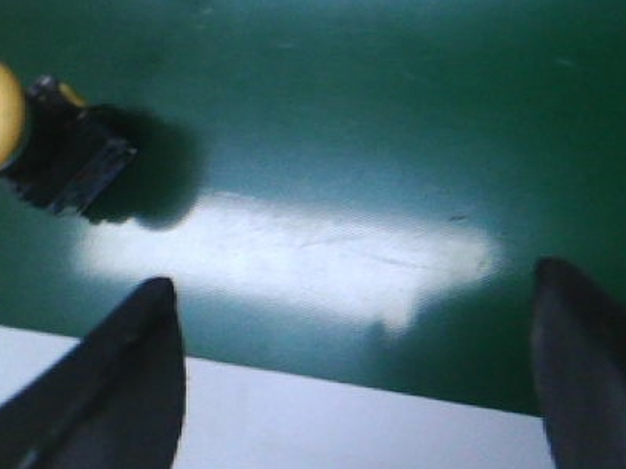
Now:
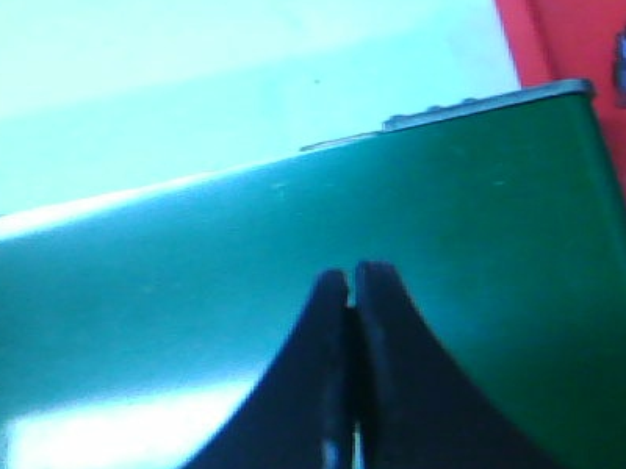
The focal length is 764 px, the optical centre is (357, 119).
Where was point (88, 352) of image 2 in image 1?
[404, 124]
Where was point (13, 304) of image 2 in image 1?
[339, 57]
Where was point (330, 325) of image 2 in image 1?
on the gripper
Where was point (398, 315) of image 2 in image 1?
on the gripper
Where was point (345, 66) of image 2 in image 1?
out of view
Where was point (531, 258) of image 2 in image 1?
out of view
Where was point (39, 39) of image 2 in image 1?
out of view
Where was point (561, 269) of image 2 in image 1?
out of view
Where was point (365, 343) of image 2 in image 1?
on the gripper
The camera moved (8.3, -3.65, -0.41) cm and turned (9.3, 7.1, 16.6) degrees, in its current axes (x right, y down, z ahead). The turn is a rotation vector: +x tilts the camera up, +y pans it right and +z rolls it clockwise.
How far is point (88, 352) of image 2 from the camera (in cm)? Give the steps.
Match in image 1: (404, 124)
Lens distortion: small
Without the rotation = (404, 124) rotated by (-9.3, -7.1, -16.6) degrees = (328, 247)
Disparity in x = 328 - 88 = 240 px
Pixels from centre = 328 - 357 = -29 px
Depth = (focal length * move right - pixels from centre * move ahead) / disparity = (764 * 8.3 - (-29) * (-0.41)) / 240 = (6341.2 - 11.89) / 240 = 6329.31 / 240 = 26.4 cm
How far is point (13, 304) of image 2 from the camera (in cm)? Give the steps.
Match in image 1: (339, 57)
Lens distortion: small
Without the rotation = (339, 57) rotated by (-9.3, -7.1, -16.6) degrees = (245, 201)
Disparity in x = 245 - 13 = 232 px
Pixels from centre = 245 - 357 = -112 px
Depth = (focal length * move right - pixels from centre * move ahead) / disparity = (764 * 8.3 - (-112) * (-0.41)) / 232 = (6341.2 - 45.92) / 232 = 6295.28 / 232 = 27.1 cm
